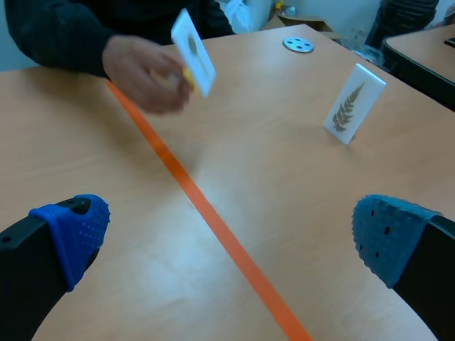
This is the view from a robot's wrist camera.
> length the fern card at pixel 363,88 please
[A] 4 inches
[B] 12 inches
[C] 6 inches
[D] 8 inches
[A] 4 inches
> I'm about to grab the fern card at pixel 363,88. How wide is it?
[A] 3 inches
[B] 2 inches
[B] 2 inches
